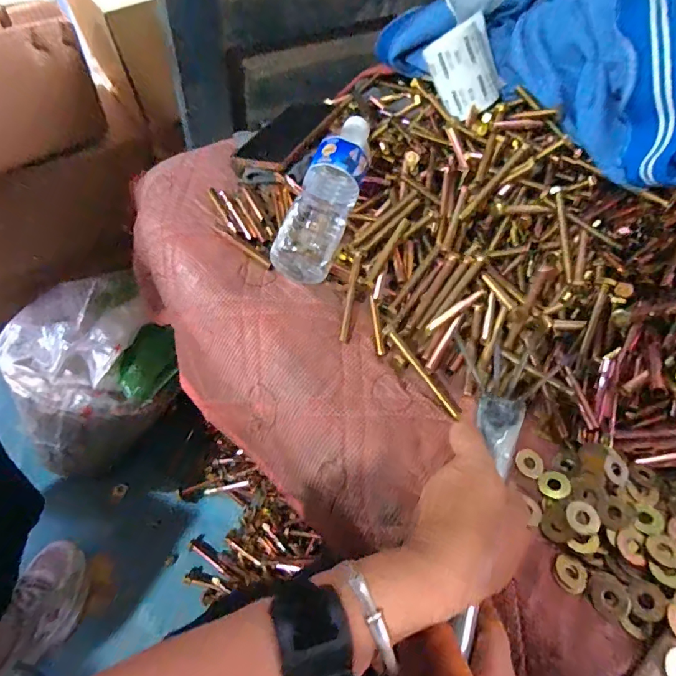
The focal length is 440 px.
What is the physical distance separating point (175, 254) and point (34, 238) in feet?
1.357

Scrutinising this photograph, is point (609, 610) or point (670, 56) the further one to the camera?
point (670, 56)

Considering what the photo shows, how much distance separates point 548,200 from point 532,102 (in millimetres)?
116

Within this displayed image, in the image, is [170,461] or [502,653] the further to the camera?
[170,461]

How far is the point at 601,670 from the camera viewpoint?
0.963ft

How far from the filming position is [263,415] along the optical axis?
0.427 metres

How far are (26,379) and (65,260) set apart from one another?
0.218 meters

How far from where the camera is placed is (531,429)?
1.337 ft

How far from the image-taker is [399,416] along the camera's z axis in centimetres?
39.3

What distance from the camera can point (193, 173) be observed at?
54.1 cm

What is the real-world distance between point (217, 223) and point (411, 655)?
17.27 inches

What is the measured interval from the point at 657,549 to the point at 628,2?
1.567ft

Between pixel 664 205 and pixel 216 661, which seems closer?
pixel 216 661

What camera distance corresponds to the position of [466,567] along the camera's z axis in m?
0.255

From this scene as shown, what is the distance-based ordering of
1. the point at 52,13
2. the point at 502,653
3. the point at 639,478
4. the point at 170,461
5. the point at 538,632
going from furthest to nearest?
the point at 170,461
the point at 52,13
the point at 639,478
the point at 538,632
the point at 502,653

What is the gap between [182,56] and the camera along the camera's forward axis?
1.974 feet

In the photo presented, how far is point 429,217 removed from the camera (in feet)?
1.604

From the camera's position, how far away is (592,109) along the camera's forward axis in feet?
1.476

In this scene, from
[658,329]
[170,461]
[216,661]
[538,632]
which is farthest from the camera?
[170,461]

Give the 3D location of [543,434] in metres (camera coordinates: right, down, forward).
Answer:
(0.189, 0.089, 0.406)

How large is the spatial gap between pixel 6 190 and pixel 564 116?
0.757 m

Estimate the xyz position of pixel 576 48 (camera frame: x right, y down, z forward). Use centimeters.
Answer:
(24.1, -29.3, 44.8)

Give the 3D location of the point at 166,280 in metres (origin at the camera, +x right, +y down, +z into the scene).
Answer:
(-0.190, -0.064, 0.489)
